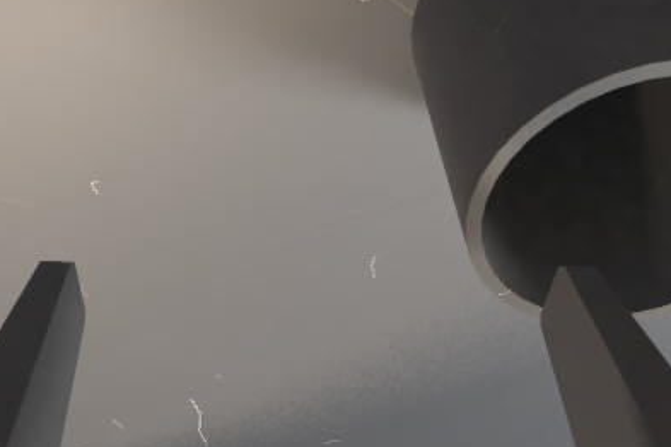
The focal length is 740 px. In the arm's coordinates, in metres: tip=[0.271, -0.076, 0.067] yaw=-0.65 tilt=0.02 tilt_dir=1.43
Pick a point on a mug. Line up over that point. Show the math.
Mug: at (601, 24)
Where the gripper would land: (302, 47)
Gap right in the picture ≈ 0.051 m
Gap up in the picture ≈ 0.039 m
Picture right, in the arm's axes = (cos(yaw), sin(yaw)) = (cos(-0.65), sin(-0.65)) = (0.796, -0.605)
Picture up, in the arm's axes = (-sin(yaw), cos(yaw)) = (0.605, 0.796)
Move = gap right × picture right + gap up × picture up = 0.051 × (0.796, -0.605) + 0.039 × (0.605, 0.796) = (0.064, 0.000) m
Target = tip + move = (0.271, -0.076) + (0.064, 0.000) = (0.335, -0.076) m
Distance to move = √(0.064² + 0.000²) = 0.064 m
Already lined up (within 0.02 m)? 0.064 ≥ 0.02, so no
